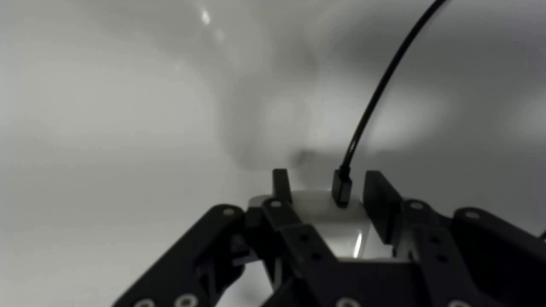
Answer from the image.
1. What is the depth value of point (155, 13)? Reply in plain English.
That's 16.1 centimetres.
2. Pick the nearer of point (479, 157) and point (395, 97). Reply in plain English.
Point (395, 97), it seems.
3. What's the z-distance of point (310, 87) from the camera? Reply in plain English.
The camera is 19.1 centimetres from point (310, 87).
4. what depth is point (308, 135) at
Reply in plain English.
About 20.6 centimetres.
5. How much is the distance from point (308, 135) to point (155, 13)? Reply in plain English.
About 11.3 centimetres apart.
6. Quick one: depth of point (411, 156)? Reply in plain English.
It's 22.6 centimetres away.
7. Along the viewing direction, how far away is point (287, 142)? Reply in plain English.
About 20.7 centimetres from the camera.
